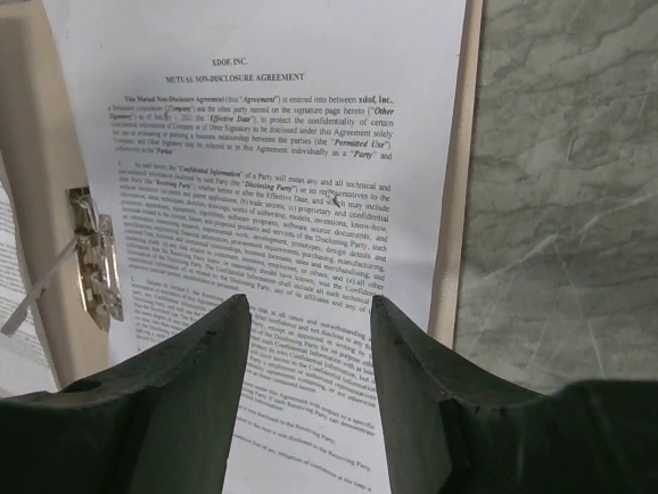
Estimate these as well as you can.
- pixel (405, 296) vs pixel (76, 294) nearer: Pixel (405, 296)
- pixel (76, 294) ↔ pixel (404, 293) distance: 23 cm
- pixel (164, 72) distance to camera: 22 cm
- depth to pixel (404, 293): 19 cm
- depth of pixel (244, 269): 23 cm
